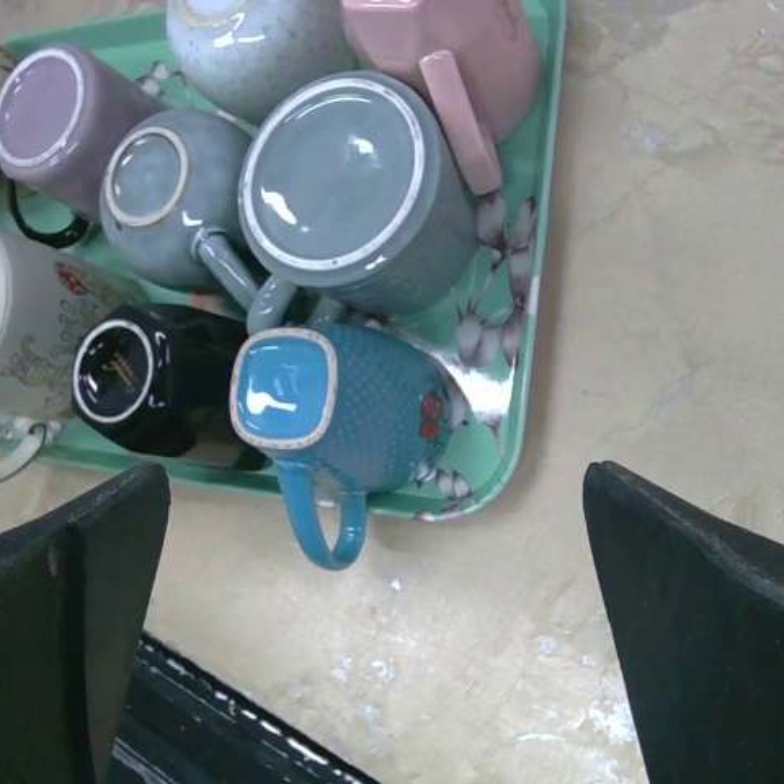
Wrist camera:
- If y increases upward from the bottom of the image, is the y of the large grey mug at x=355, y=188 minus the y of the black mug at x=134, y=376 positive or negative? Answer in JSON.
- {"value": "positive"}
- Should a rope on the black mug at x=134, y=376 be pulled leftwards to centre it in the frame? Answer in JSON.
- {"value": "no"}
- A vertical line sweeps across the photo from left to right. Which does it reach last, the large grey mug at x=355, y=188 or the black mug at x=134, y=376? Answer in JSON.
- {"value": "the large grey mug"}
